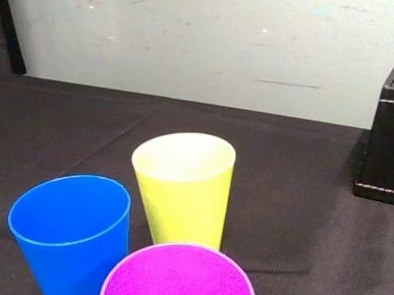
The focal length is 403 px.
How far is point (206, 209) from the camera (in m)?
0.236
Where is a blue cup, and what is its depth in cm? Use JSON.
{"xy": [71, 243], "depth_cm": 18.3}
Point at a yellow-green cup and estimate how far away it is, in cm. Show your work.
Pixel: (182, 189)
Endpoints: (138, 183), (229, 193)
Apparent span = sqrt((229 - 138)^2 + (193 - 183)^2) = 92 px
Physical span ≈ 5.6 cm
Distance from the camera = focal length * physical span / apparent span = 403 * 5.6 / 92 = 24.5 cm
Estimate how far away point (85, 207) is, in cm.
24.4
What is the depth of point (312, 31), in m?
0.659
